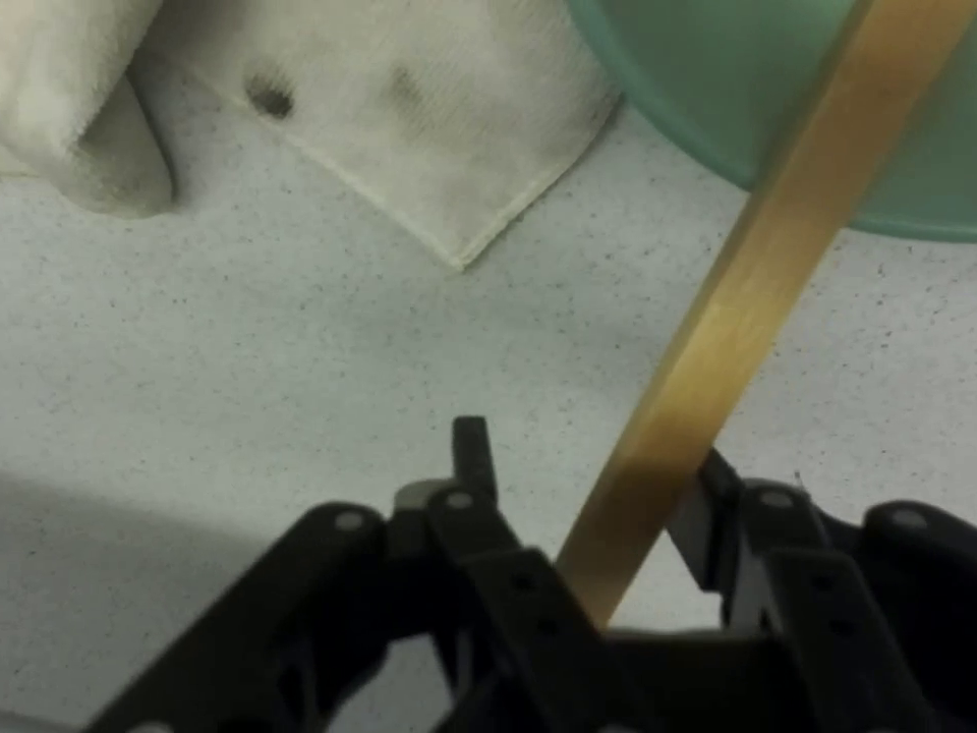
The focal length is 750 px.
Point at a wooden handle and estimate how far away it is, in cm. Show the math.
Location: (899, 37)
Edge pixels: (712, 266), (789, 312)
Apparent size = √((789 - 712)² + (312 - 266)²) = 90 px
True size ≈ 1.5 cm
Depth = focal length · true size / apparent size = 750 · 1.5 / 90 = 12.5 cm
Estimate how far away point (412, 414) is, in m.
0.316
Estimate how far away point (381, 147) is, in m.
0.226
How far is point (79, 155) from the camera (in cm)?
18.4
